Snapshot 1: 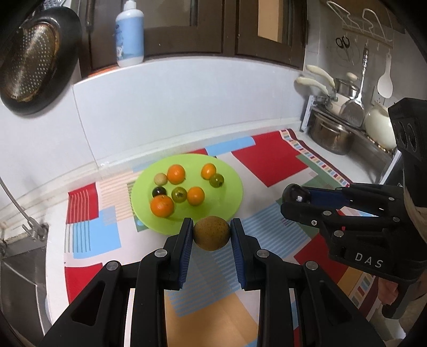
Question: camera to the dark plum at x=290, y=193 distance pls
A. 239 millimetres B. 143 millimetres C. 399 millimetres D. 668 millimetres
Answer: B. 143 millimetres

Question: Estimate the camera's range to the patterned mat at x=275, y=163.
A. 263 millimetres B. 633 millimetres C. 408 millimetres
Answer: C. 408 millimetres

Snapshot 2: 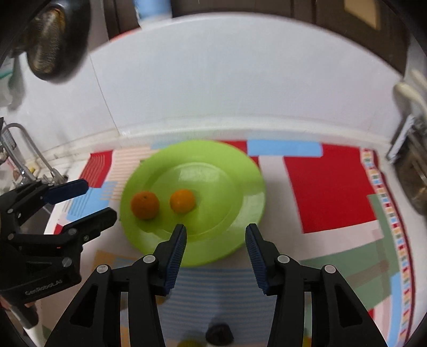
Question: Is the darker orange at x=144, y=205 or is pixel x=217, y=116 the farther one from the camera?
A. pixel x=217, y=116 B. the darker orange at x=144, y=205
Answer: A. pixel x=217, y=116

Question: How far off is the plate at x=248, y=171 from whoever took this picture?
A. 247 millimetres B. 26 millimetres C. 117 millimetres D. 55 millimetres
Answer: A. 247 millimetres

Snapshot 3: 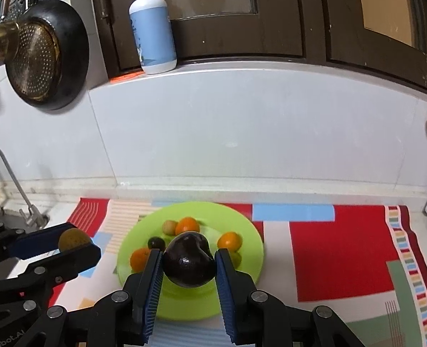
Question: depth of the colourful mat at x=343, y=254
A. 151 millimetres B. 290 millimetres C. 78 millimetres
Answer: B. 290 millimetres

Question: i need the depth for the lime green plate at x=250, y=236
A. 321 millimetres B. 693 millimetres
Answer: A. 321 millimetres

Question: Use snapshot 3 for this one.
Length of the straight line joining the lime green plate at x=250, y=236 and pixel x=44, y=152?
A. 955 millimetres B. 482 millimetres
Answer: B. 482 millimetres

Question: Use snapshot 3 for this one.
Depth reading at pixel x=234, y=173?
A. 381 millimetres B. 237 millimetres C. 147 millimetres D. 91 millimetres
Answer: A. 381 millimetres

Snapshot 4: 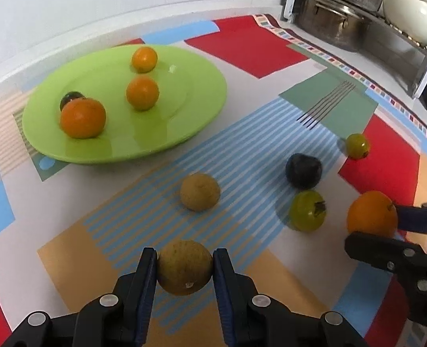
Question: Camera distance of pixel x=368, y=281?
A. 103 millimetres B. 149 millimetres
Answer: B. 149 millimetres

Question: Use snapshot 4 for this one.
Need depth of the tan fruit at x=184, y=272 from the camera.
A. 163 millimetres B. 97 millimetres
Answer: B. 97 millimetres

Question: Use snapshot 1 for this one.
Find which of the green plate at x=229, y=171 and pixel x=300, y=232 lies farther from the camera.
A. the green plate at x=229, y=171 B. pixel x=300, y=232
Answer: A. the green plate at x=229, y=171

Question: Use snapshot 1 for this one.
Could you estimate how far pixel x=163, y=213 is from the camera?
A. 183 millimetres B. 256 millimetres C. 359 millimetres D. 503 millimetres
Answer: B. 256 millimetres

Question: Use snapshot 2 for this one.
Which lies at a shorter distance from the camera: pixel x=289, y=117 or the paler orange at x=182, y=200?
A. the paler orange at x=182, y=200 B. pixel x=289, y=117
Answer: A. the paler orange at x=182, y=200

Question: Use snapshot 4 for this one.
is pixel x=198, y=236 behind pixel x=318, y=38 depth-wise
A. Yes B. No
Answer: B. No

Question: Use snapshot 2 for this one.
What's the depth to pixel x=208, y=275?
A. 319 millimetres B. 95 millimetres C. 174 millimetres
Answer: C. 174 millimetres

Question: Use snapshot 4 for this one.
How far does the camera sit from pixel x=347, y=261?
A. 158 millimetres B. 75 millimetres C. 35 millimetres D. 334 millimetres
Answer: A. 158 millimetres

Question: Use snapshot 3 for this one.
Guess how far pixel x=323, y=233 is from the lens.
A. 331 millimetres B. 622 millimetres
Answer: A. 331 millimetres

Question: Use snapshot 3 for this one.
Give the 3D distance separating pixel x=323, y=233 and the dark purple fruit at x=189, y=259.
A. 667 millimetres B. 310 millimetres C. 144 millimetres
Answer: B. 310 millimetres

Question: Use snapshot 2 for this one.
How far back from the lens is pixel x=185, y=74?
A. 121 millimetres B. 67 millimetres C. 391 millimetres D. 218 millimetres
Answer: D. 218 millimetres

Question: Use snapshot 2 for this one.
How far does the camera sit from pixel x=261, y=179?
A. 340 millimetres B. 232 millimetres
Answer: B. 232 millimetres

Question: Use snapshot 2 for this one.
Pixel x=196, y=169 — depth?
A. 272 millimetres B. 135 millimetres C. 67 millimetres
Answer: A. 272 millimetres

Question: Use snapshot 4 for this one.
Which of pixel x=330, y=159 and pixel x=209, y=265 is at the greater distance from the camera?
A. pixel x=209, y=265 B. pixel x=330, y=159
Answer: B. pixel x=330, y=159

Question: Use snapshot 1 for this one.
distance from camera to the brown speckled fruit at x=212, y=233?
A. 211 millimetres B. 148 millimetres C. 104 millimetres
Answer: C. 104 millimetres

